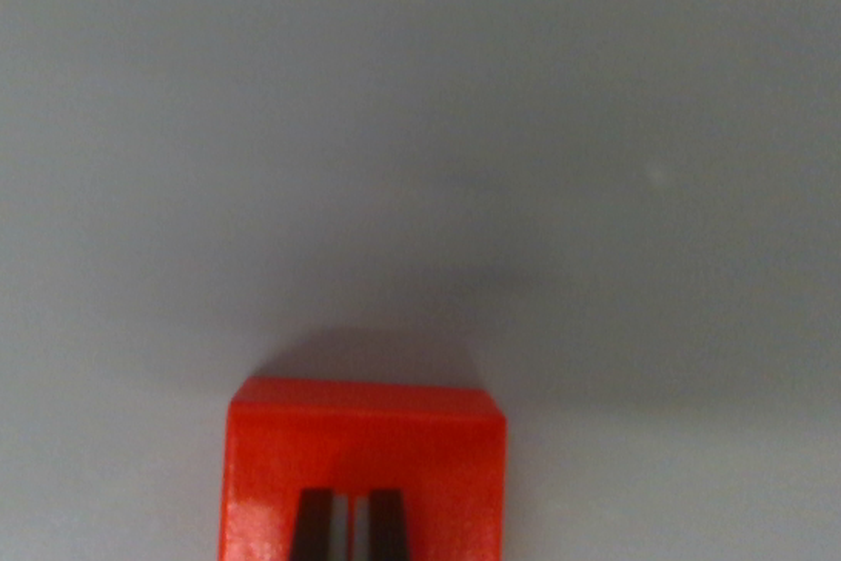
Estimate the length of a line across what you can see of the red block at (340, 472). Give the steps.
Physical size ≈ 4.3 cm
Endpoints: (225, 468), (502, 478)
Apparent size = √((502 - 225)² + (478 - 468)²) = 277 px
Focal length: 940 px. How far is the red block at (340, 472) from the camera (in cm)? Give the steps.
Distance = focal length · physical size / apparent size = 940 · 4.3 / 277 = 14.6 cm
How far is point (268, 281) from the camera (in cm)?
16.8
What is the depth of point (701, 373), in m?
0.167
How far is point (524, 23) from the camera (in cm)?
16.7
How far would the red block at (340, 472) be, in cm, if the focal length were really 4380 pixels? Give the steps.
Distance = focal length · physical size / apparent size = 4380 · 4.3 / 277 = 68.0 cm
